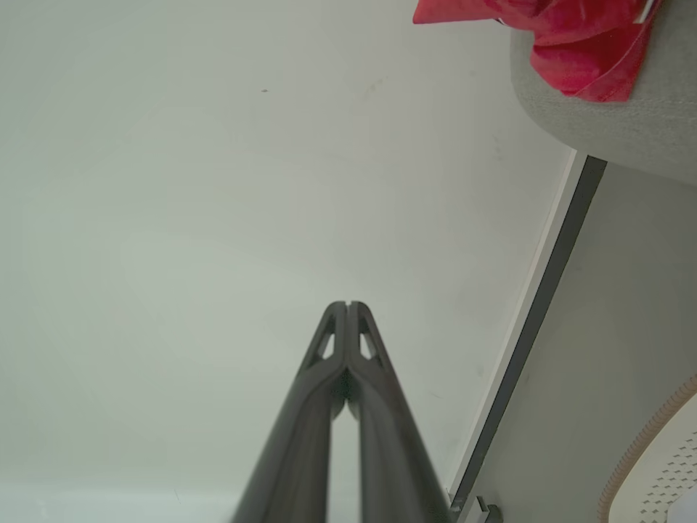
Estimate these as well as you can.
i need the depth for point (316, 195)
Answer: 24.7 in
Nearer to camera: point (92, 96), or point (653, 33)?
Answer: Point (653, 33)
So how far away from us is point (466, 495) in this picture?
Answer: 38.9 in
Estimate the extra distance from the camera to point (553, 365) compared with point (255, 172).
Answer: 4.4 in
